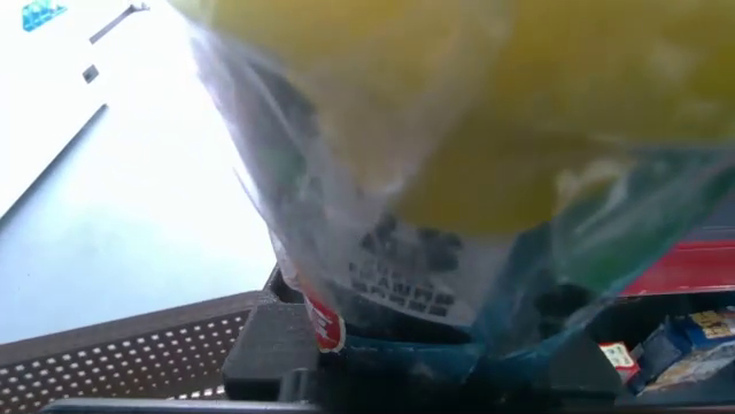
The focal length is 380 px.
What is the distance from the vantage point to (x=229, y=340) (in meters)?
0.318
